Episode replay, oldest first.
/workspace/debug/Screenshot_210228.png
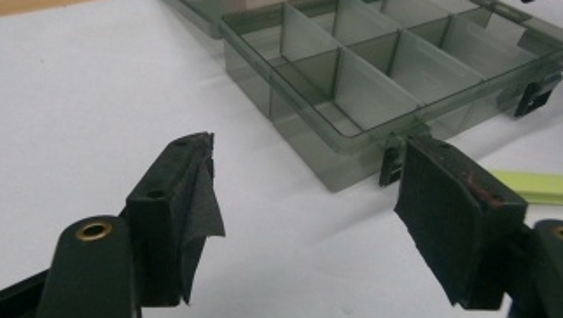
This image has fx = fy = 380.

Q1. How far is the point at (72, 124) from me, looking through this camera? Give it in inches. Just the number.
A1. 13.2

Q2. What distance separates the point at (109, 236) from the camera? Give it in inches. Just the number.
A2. 2.6

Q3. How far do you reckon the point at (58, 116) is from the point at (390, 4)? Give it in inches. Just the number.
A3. 14.9

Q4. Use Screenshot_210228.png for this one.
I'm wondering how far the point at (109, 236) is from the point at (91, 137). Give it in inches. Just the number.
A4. 11.6

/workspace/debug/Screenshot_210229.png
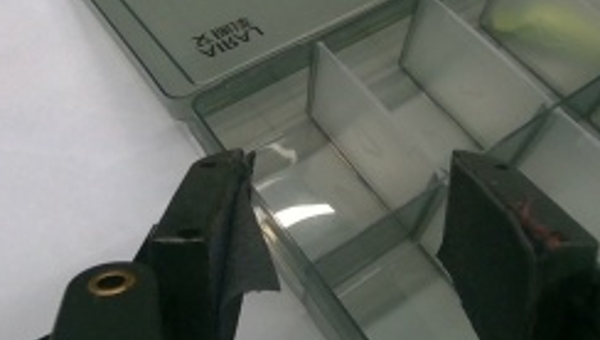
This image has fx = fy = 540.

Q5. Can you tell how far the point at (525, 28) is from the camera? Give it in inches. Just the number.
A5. 11.2

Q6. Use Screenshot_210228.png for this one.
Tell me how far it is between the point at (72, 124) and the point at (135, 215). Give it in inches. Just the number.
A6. 12.2

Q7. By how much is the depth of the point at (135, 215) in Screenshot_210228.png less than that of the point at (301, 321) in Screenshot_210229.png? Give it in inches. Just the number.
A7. 5.9

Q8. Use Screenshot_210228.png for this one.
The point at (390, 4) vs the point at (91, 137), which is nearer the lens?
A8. point at (91, 137)

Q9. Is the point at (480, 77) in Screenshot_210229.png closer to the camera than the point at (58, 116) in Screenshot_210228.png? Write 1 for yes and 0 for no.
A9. 1

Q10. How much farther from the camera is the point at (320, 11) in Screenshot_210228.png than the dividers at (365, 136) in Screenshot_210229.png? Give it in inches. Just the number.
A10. 7.2

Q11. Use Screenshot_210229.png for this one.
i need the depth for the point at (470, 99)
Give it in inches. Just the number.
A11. 10.4

